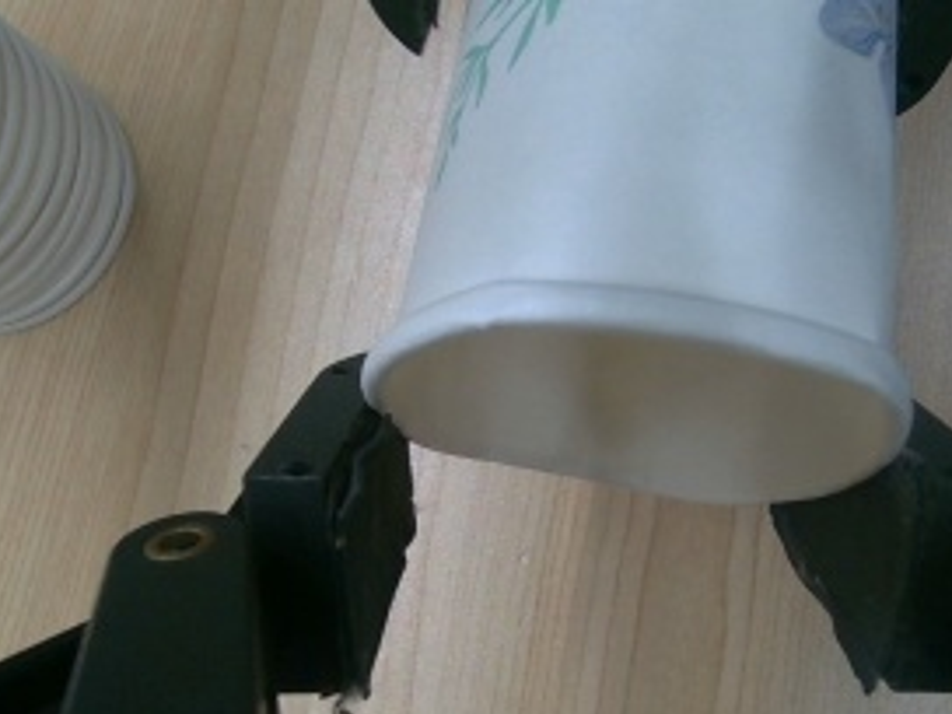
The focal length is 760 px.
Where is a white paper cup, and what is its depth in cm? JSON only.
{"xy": [635, 344], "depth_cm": 6.5}
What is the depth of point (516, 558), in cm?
17.2
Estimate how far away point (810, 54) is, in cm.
6.9
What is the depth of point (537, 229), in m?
0.067
